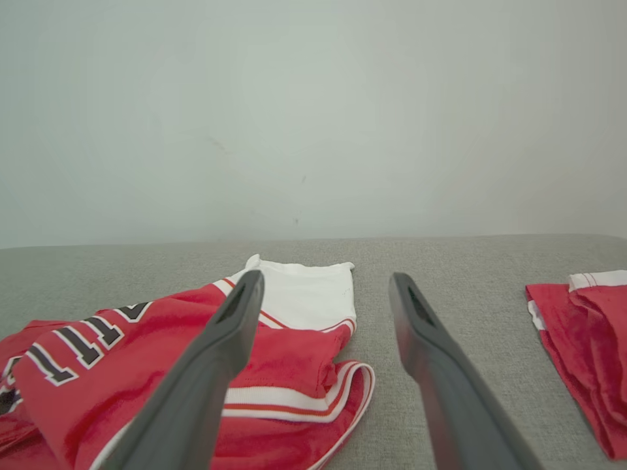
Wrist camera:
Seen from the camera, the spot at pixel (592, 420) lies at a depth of 0.173 m.
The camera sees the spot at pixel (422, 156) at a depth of 0.601 m.
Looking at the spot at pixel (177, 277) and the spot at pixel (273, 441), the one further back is the spot at pixel (177, 277).
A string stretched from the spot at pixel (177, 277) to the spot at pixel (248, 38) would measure 0.422 m.
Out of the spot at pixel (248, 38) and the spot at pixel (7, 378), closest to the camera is the spot at pixel (7, 378).
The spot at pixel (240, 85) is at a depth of 0.590 m.
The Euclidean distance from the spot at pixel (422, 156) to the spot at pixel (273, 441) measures 0.548 m.
